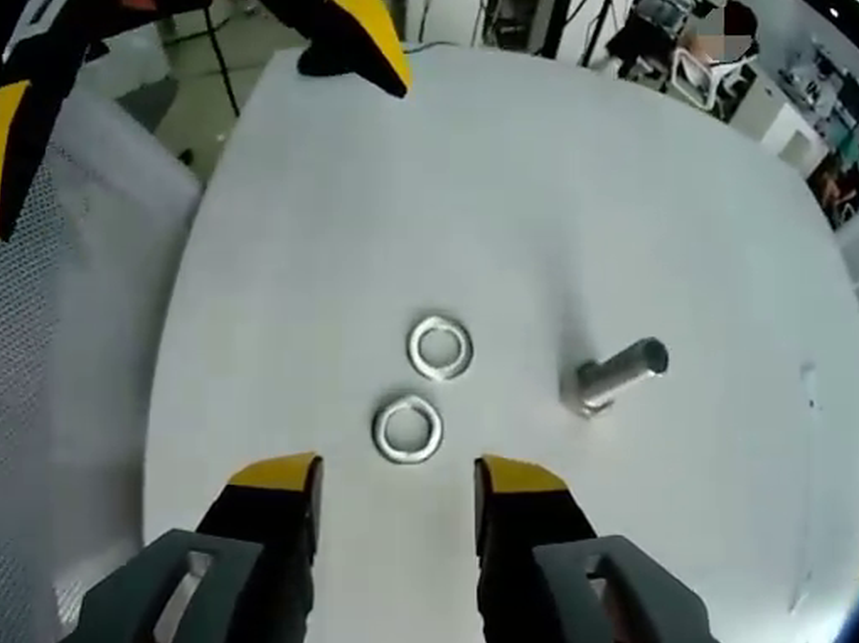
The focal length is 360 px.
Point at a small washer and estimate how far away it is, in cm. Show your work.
Pixel: (408, 404)
Opposite edges: (373, 429), (442, 429)
Size in pixels = 442 − 373 = 69 px
Actual size ≈ 3.4 cm
Depth = focal length × actual size / size in pixels = 360 × 3.4 / 69 = 17.7 cm
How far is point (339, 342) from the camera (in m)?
0.19
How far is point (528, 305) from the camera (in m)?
0.20
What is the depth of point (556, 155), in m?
0.26
